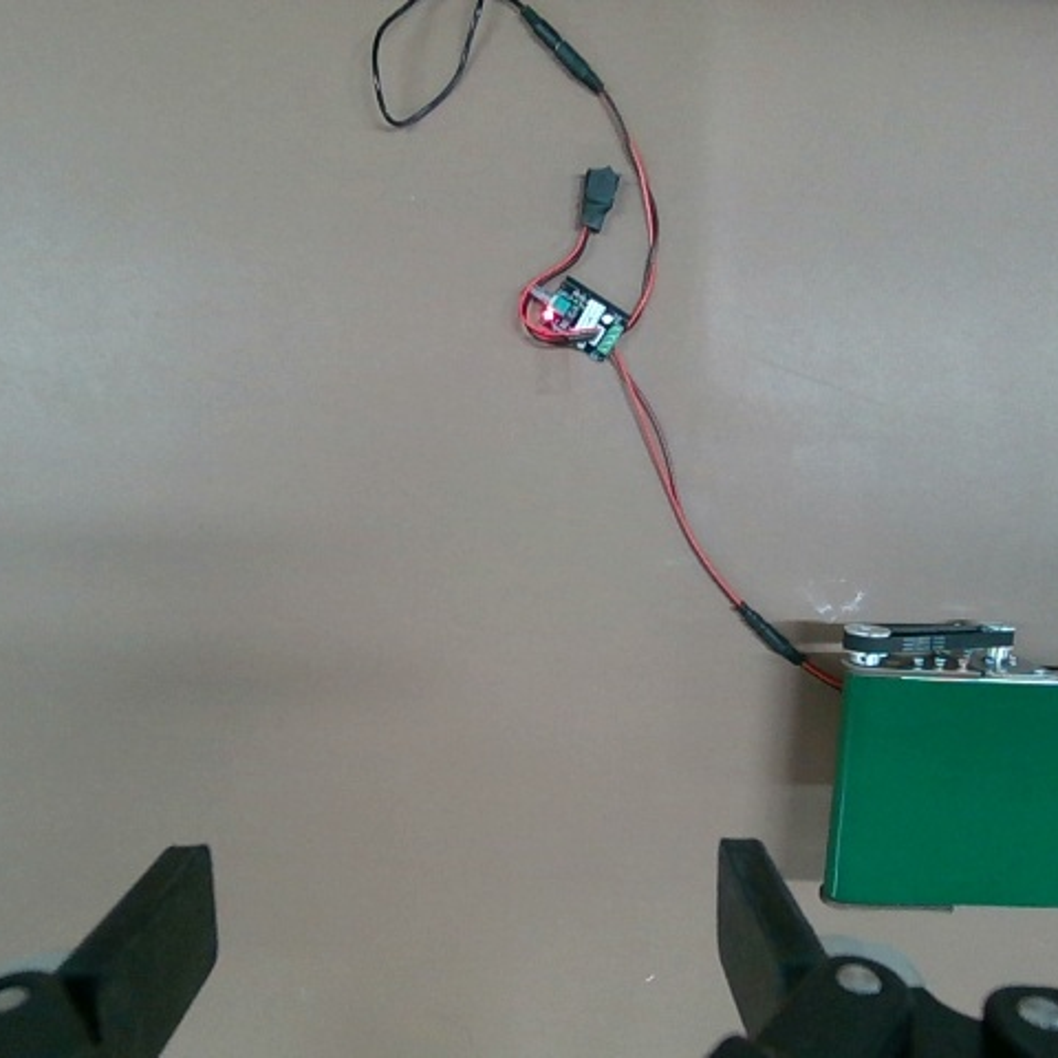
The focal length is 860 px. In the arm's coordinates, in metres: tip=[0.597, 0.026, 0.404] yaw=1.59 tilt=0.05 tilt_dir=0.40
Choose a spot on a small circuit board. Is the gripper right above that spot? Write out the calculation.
Small circuit board: pixel (578, 309)
Where the gripper would land: (497, 547)
Error right in the image ≈ 0.056 m
Error up in the image ≈ 0.153 m
Image right, in the arm's axes = (cos(yaw), sin(yaw)) = (cos(1.59), sin(1.59)) = (-0.019, 1.000)
Image up, in the arm's axes = (-sin(yaw), cos(yaw)) = (-1.000, -0.019)
Move = error right × image right + error up × image up = 0.056 × (-0.019, 1.000) + 0.153 × (-1.000, -0.019) = (-0.154, 0.053) m
New position = tip + move = (0.597, 0.026) + (-0.154, 0.053) = (0.443, 0.079) m
Length of the move = √((-0.154)² + 0.053²) = 0.163 m
Lined up (within 0.02 m)? 0.163 ≥ 0.02, so no
